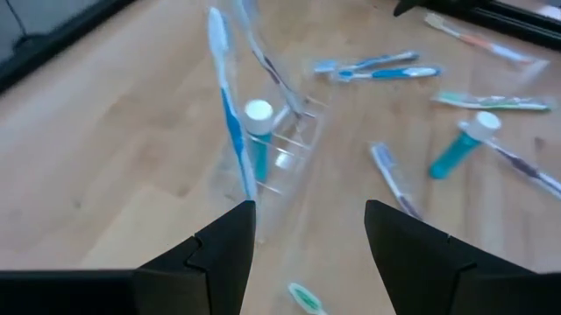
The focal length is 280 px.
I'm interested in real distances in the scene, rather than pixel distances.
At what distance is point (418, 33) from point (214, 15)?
1.399 feet

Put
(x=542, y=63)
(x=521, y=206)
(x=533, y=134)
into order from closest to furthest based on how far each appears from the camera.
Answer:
(x=521, y=206) → (x=533, y=134) → (x=542, y=63)

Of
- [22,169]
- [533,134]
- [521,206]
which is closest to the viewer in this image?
[22,169]

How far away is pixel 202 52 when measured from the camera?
403 mm

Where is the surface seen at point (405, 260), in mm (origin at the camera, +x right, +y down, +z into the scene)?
(34, 27, 77)

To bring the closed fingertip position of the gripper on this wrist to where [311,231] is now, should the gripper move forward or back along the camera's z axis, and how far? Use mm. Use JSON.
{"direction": "forward", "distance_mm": 177}

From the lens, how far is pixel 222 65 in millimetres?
205

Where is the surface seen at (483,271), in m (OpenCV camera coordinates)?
(0.040, 0.022, 0.056)

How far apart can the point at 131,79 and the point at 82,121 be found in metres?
0.08

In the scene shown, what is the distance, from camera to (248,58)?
409 mm

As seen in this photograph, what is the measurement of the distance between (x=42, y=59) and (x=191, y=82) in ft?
0.61

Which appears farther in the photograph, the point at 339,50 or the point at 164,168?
the point at 339,50

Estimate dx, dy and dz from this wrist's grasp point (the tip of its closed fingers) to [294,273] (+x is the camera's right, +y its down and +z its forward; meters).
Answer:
(0.001, 0.087, 0.154)

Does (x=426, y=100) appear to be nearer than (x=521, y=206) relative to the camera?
No

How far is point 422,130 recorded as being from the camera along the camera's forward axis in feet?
1.23

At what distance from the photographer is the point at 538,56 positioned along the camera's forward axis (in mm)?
498

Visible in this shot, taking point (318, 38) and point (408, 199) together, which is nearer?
point (408, 199)

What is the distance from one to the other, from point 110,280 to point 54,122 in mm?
373

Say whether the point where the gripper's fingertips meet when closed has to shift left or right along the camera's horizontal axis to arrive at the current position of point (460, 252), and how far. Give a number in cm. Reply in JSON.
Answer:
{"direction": "right", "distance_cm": 3.1}

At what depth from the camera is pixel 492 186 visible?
33.9 centimetres

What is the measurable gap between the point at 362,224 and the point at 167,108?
263 millimetres

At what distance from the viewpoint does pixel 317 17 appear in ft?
1.58

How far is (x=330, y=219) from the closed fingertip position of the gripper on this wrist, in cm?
19.5

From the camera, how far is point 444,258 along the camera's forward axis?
62 millimetres

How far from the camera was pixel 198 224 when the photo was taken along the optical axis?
0.911 ft

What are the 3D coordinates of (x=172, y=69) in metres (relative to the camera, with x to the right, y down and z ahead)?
(-0.149, -0.122, 0.380)

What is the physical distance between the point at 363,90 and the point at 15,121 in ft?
1.39
